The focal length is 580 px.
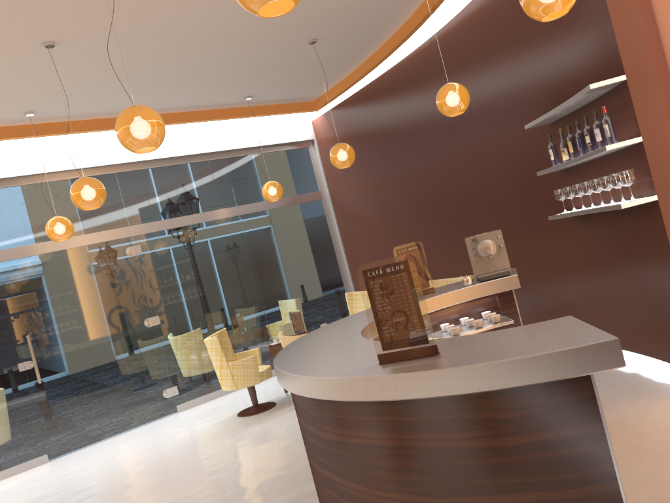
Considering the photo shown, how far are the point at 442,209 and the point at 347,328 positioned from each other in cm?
420

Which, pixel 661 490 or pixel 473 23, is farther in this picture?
pixel 473 23

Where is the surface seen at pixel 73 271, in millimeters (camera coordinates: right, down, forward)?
(-3377, 258, 7497)

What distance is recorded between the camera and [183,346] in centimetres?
812

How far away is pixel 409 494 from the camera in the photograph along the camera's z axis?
225cm

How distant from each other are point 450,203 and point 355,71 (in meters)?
2.38

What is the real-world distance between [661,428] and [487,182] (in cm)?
357

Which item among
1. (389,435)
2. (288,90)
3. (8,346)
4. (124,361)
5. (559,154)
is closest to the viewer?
(389,435)

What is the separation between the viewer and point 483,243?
432 cm

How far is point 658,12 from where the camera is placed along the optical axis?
4715 millimetres

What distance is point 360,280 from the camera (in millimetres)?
2388

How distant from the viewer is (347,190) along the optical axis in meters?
9.31

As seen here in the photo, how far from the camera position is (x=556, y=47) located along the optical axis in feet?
16.3

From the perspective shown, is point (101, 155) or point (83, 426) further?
point (101, 155)

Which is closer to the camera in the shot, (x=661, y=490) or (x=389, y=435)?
(x=389, y=435)

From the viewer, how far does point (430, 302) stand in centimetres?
416

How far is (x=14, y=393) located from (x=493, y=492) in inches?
261

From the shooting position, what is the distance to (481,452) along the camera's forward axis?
6.75 ft

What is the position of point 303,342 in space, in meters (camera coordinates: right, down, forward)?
(-0.20, 0.56, 3.57)

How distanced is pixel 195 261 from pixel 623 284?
5.66 metres

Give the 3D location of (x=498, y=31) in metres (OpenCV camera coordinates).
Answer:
(1.65, -2.21, 5.83)

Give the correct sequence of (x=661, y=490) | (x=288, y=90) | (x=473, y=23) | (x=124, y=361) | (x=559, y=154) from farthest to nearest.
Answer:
(x=288, y=90)
(x=124, y=361)
(x=473, y=23)
(x=559, y=154)
(x=661, y=490)

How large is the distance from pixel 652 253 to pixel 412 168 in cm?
397
